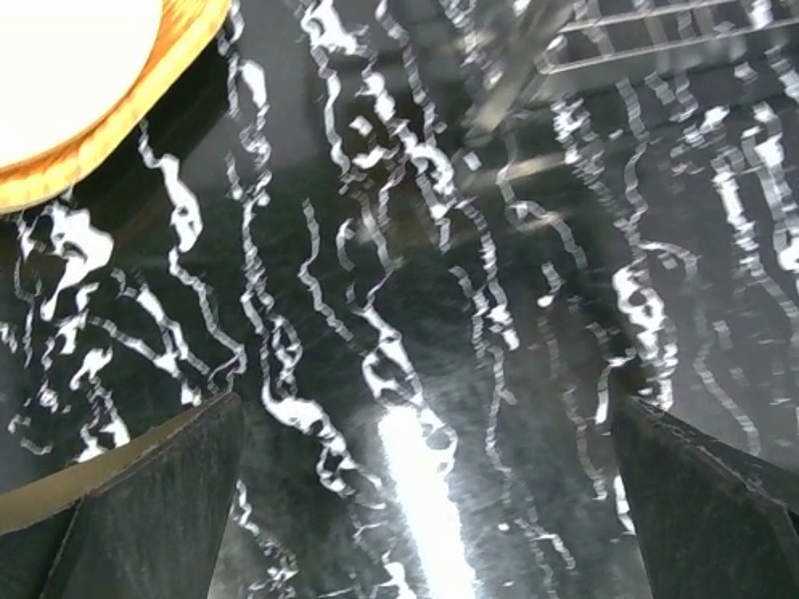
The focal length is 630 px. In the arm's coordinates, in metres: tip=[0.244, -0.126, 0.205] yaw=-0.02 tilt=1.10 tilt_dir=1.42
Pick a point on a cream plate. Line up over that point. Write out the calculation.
Cream plate: at (40, 29)
Going straight down, the gripper lands at: (345, 444)
Gap right in the picture ≈ -0.156 m
Gap up in the picture ≈ 0.185 m
Picture right, in the arm's axes = (cos(yaw), sin(yaw)) = (cos(-0.02), sin(-0.02)) = (1.000, -0.020)
Picture up, in the arm's axes = (-sin(yaw), cos(yaw)) = (0.020, 1.000)
Move = gap right · picture right + gap up · picture up = -0.156 · (1.000, -0.020) + 0.185 · (0.020, 1.000) = (-0.152, 0.188) m
Target = tip + move = (0.244, -0.126) + (-0.152, 0.188) = (0.092, 0.062) m
Distance to move = √((-0.152)² + 0.188²) = 0.242 m
Lined up already (within 0.02 m)? 0.242 ≥ 0.02, so no
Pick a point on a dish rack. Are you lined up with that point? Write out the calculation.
Dish rack: at (594, 15)
Going straight down, the gripper lands at: (345, 444)
Gap right in the picture ≈ 0.153 m
Gap up in the picture ≈ 0.290 m
Picture right, in the arm's axes = (cos(yaw), sin(yaw)) = (cos(-0.02), sin(-0.02)) = (1.000, -0.020)
Picture up, in the arm's axes = (-sin(yaw), cos(yaw)) = (0.020, 1.000)
Move = gap right · picture right + gap up · picture up = 0.153 · (1.000, -0.020) + 0.290 · (0.020, 1.000) = (0.159, 0.287) m
Target = tip + move = (0.244, -0.126) + (0.159, 0.287) = (0.403, 0.161) m
Distance to move = √(0.159² + 0.287²) = 0.328 m
Lined up (within 0.02 m)? 0.328 ≥ 0.02, so no
